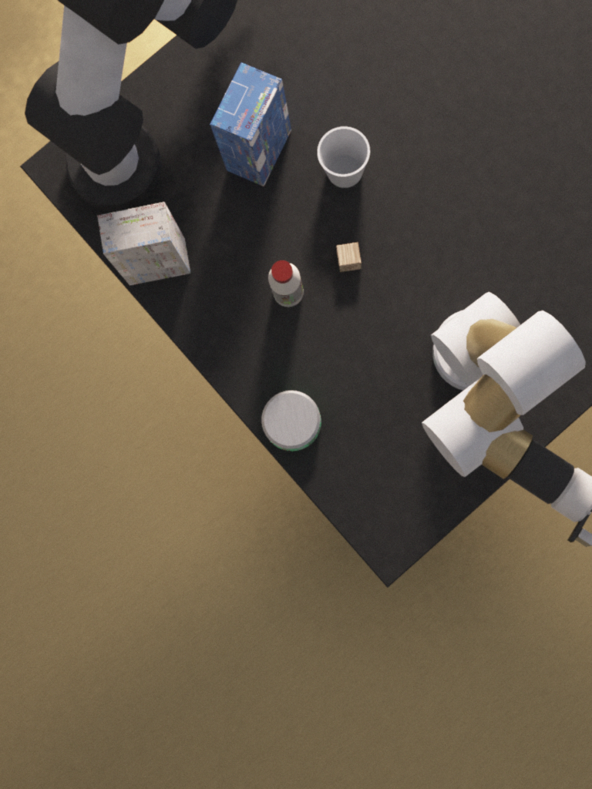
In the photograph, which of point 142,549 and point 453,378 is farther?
point 142,549

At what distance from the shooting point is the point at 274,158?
1.641 m

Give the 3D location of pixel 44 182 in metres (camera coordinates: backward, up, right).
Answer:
(-1.683, 0.330, -0.391)

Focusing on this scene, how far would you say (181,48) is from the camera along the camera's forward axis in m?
1.704

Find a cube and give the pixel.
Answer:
(348,256)

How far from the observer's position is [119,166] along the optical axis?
62.37 inches

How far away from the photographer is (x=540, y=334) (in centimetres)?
130.4

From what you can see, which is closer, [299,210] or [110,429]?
[299,210]

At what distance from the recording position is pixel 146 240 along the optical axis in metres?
1.482

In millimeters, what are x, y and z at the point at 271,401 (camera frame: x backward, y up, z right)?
(-1564, -11, -35)

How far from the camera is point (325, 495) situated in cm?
157.1

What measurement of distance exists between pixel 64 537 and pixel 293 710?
0.645 m

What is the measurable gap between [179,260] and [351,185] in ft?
0.949

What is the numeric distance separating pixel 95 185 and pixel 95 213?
4.8 centimetres

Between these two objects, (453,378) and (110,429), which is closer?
(453,378)

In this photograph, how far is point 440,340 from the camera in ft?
4.821

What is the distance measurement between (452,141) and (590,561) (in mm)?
1123

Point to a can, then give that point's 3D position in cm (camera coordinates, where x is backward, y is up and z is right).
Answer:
(291, 421), at (-155.7, -3.8, -0.6)

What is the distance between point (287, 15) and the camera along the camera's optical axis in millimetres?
1700
